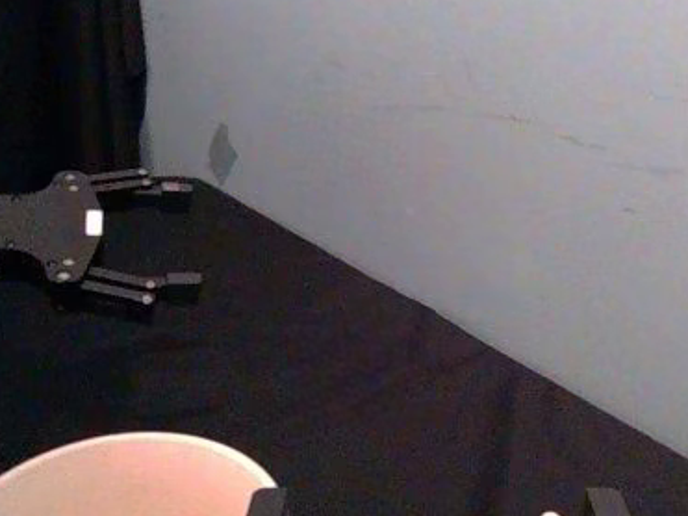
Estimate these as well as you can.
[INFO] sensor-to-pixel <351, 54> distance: 647 mm
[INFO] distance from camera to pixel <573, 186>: 485 mm
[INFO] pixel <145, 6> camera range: 960 mm
